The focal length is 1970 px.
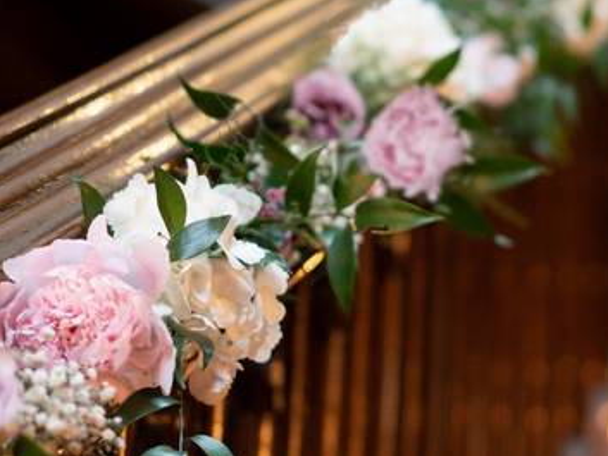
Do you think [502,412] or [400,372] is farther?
[502,412]

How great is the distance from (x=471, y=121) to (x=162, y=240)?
50 centimetres

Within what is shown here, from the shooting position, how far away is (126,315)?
111cm

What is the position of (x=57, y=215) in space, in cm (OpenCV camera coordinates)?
(-15, -1, 120)

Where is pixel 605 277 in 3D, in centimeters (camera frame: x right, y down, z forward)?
(41, 7, 265)

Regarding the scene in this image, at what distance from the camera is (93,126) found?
4.28 feet

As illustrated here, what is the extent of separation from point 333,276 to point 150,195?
0.19 m

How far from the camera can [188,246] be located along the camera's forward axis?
3.93ft

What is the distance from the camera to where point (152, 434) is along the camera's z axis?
1.34 m

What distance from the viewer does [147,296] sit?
115cm

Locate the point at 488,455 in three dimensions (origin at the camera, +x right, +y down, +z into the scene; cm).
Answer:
(20, 25, 212)

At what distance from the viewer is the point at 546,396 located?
7.76 feet

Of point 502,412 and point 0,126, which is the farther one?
point 502,412

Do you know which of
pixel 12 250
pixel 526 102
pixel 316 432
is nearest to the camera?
pixel 12 250

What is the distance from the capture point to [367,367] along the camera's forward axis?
1.76 m

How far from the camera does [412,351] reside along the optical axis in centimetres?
189

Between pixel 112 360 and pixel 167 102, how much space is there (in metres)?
0.33

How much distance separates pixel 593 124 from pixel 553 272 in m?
0.36

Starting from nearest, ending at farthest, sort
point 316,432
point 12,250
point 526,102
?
point 12,250 → point 316,432 → point 526,102

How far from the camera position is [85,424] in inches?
42.7

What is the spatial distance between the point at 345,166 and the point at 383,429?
39 cm

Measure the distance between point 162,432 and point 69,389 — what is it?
277 millimetres

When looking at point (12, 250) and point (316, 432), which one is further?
point (316, 432)
